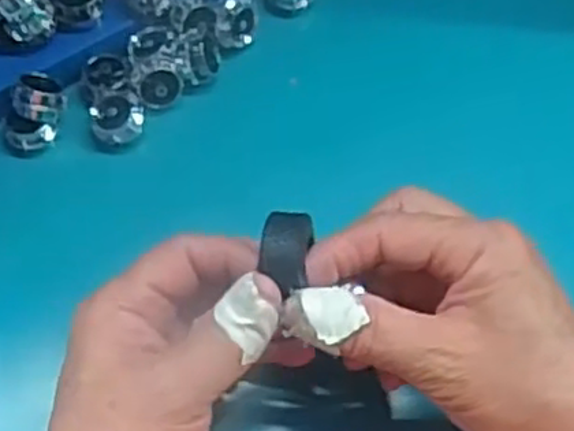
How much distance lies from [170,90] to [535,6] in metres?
0.21

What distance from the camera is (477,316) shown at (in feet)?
0.98

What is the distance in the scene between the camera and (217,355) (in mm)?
303

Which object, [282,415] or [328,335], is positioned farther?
[282,415]

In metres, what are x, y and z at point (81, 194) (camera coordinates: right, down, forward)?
(-0.098, -0.010, 0.424)

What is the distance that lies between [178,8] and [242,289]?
189mm

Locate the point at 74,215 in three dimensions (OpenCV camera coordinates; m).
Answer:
(-0.100, 0.000, 0.420)

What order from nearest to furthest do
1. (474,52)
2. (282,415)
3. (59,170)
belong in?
1. (282,415)
2. (59,170)
3. (474,52)

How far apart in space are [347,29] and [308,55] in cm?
2.8

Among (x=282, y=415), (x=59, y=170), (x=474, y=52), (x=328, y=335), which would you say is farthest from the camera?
(x=474, y=52)

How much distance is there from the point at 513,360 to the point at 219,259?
4.37 inches

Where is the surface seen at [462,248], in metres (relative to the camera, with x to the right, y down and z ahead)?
(0.061, 0.012, 0.312)

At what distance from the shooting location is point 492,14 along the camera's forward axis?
1.615 ft

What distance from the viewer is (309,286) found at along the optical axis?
0.32 m

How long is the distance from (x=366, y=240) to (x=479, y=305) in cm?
4.7

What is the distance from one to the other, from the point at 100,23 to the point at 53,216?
97 millimetres

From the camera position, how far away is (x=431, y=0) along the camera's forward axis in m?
0.49

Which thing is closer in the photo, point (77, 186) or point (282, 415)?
point (282, 415)

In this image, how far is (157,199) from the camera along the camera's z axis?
1.425 feet

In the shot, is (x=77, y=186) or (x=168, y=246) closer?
(x=168, y=246)

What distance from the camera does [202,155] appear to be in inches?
17.43

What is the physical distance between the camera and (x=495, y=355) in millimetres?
295

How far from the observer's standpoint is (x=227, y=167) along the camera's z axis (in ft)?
1.46
